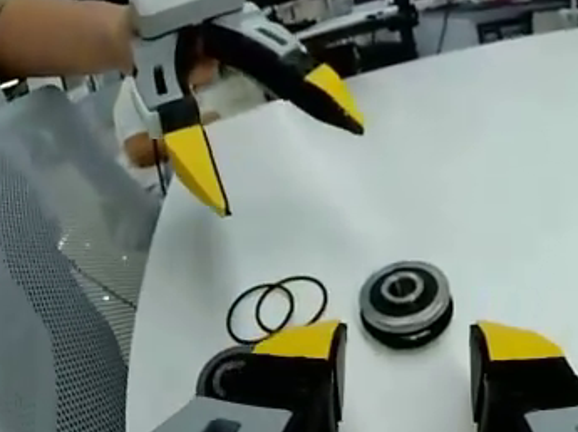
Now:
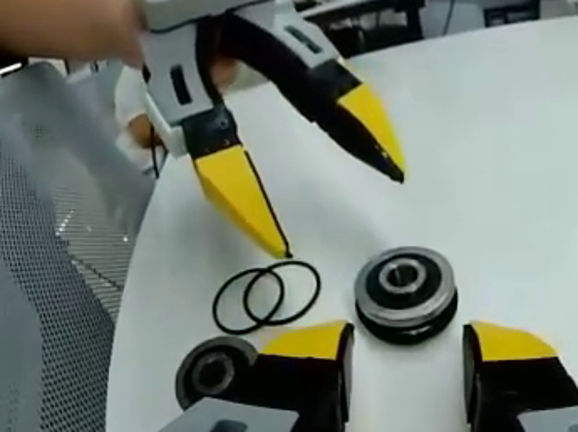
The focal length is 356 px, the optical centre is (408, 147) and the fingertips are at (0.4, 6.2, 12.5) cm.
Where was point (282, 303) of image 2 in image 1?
[292, 315]
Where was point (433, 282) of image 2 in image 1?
[430, 292]
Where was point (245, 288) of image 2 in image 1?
[257, 302]
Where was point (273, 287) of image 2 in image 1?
[283, 300]
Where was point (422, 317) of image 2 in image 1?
[421, 323]
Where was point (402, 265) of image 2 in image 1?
[402, 277]
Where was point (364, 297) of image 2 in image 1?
[368, 306]
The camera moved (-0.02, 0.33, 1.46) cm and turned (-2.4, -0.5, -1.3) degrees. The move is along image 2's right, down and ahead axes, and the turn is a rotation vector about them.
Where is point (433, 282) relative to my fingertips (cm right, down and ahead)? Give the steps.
In image 1: (430, 292)
Lens distortion: small
With the camera's turn undone = (430, 292) rotated by (2.4, 0.5, 1.3) degrees = (430, 275)
Disparity in y = 275 − 282 = -7 px, too small to triangulate
Estimated depth ≈ 13.5 cm
Right of the camera ≈ 1.0 cm
Down from the camera ≈ 5.4 cm
Offset = (right, down, depth) − fingertips = (1.0, 5.4, 13.5) − (0.4, 6.2, 12.5) = (0.6, -0.8, 1.0) cm
Between the fingers? maybe
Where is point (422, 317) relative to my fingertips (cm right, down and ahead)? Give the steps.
In image 1: (421, 323)
Lens distortion: too large to triangulate
Estimated depth ≈ 12.3 cm
Right of the camera ≈ 0.5 cm
Down from the camera ≈ 6.4 cm
Offset = (right, down, depth) − fingertips = (0.5, 6.4, 12.3) − (0.4, 6.2, 12.5) = (0.1, 0.2, -0.2) cm
Between the fingers? yes
